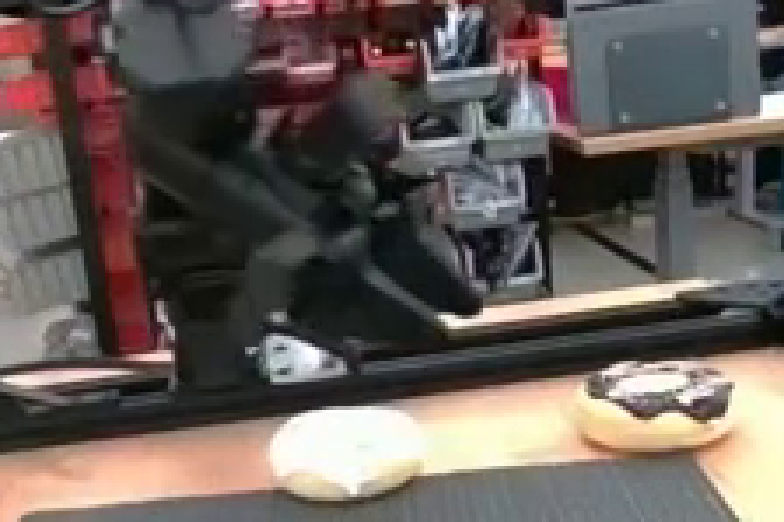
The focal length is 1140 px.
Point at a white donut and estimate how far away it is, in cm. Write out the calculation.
Location: (348, 446)
Endpoints: (271, 455), (421, 455)
Apparent span = 421 - 271 = 150 px
Actual span ~ 8.1 cm
Distance = focal length * actual span / apparent span = 1140 * 8.1 / 150 = 61.6 cm
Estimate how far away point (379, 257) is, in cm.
61.2
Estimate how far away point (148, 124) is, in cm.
56.6
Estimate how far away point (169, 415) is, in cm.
72.0
